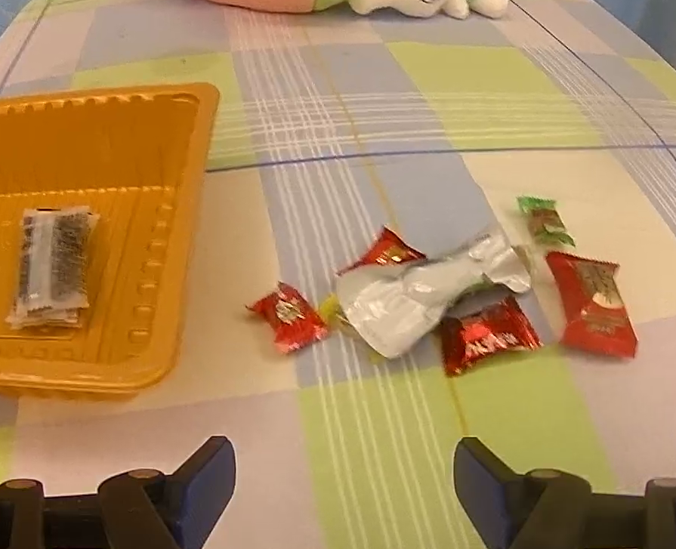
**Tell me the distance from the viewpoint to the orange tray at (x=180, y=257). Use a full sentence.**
The camera sees the orange tray at (x=180, y=257) at a depth of 23.5 cm.

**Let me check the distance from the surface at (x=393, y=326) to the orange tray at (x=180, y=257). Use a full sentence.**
Taking depth into account, the surface at (x=393, y=326) and the orange tray at (x=180, y=257) are 11.0 cm apart.

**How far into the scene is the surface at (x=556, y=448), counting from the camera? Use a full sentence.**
The surface at (x=556, y=448) is at a depth of 25.5 cm.

